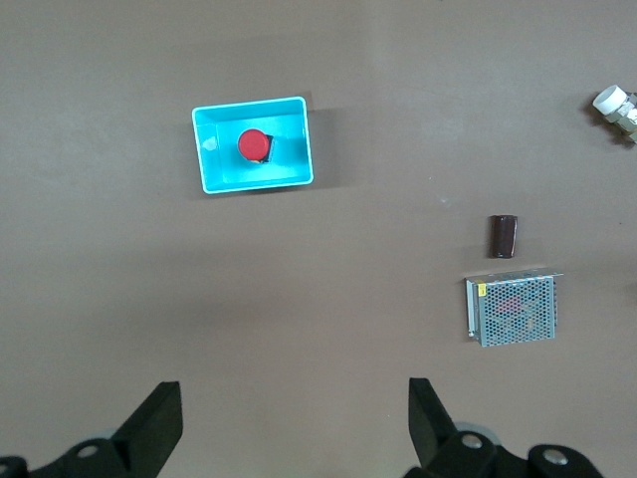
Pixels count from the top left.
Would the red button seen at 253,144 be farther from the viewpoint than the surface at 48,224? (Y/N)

N.

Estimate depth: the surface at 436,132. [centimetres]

The camera is 55.5 cm from the surface at 436,132.

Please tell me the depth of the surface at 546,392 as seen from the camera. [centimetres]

63.0 cm from the camera.

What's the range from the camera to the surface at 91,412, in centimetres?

The surface at 91,412 sits about 64.8 cm away.

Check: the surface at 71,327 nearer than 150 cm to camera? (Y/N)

Y.

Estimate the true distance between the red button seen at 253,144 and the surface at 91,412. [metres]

About 0.536 m, straight-line.

